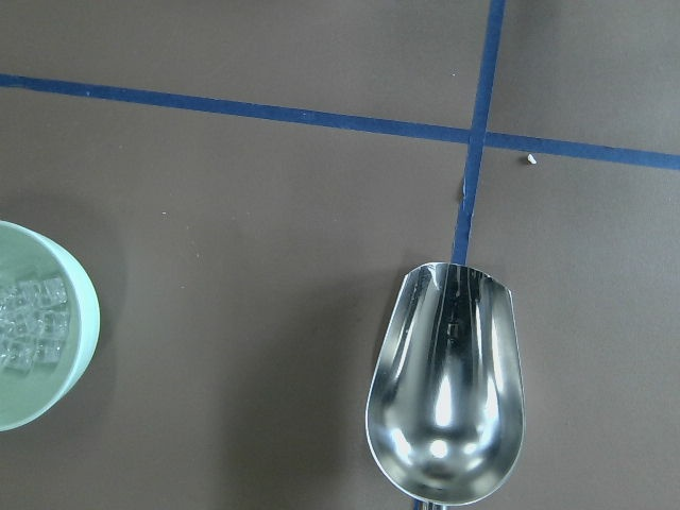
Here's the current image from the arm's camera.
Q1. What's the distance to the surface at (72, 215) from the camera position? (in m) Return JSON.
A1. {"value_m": 0.367}

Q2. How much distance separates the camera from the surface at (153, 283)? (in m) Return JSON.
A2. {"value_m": 0.360}

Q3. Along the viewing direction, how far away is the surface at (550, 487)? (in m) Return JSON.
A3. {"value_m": 0.333}

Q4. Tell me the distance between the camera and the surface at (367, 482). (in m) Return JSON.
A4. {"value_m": 0.344}

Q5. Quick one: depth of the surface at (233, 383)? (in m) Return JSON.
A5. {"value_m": 0.354}

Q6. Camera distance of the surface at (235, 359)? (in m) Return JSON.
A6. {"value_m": 0.354}

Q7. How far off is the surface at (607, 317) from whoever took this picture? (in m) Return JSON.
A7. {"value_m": 0.332}

